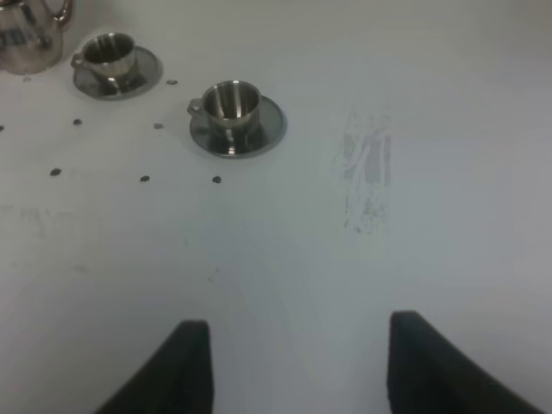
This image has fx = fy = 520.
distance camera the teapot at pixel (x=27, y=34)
about 0.583 m
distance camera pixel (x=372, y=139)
about 0.519 m
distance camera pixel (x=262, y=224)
about 0.454 m
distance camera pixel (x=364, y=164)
about 0.497 m
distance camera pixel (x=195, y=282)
about 0.419 m
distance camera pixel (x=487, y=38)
about 0.626 m
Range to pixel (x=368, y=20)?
about 0.662 m
